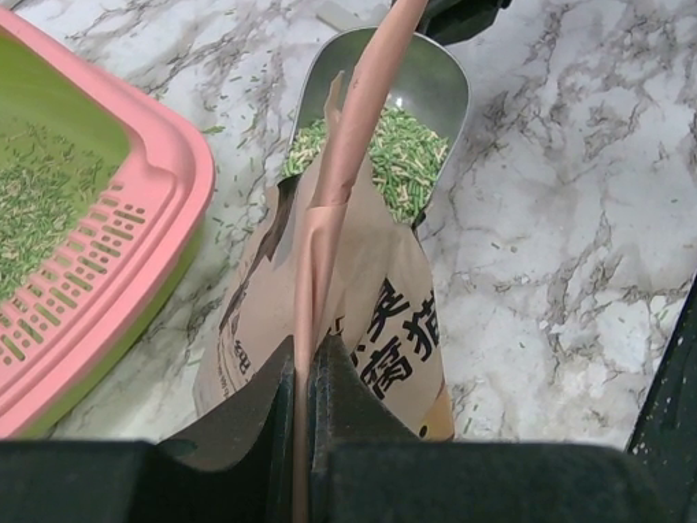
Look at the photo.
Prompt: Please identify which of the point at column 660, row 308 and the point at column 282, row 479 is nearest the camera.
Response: The closer one is the point at column 282, row 479.

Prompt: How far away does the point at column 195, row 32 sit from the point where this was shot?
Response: Its depth is about 55.2 cm.

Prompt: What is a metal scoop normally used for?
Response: Scooping and transferring loose material

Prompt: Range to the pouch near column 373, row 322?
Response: The pouch near column 373, row 322 sits about 20.6 cm away.

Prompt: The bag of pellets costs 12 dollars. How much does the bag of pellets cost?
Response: 12 dollars

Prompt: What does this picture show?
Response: A metal scoop full of green and cream pellets is held at the open top of a brown bag with black printed characters, beside a pink and green tray on a marble-patterned surface.

